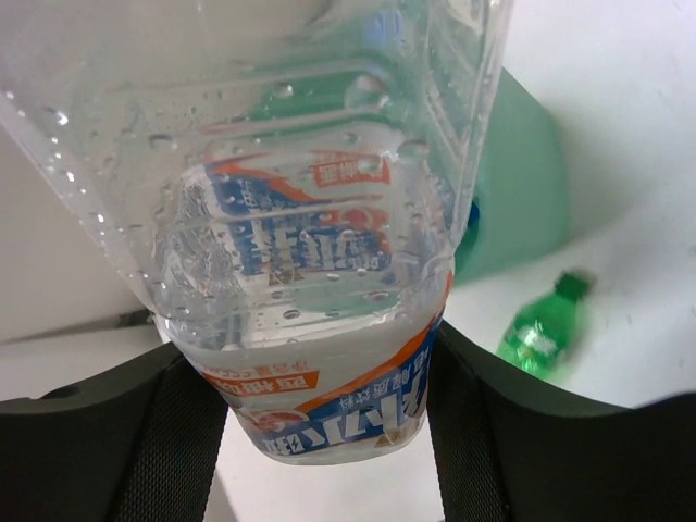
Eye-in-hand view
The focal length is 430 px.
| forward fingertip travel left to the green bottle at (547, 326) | 14 centimetres |
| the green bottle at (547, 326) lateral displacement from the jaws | 20 centimetres right |
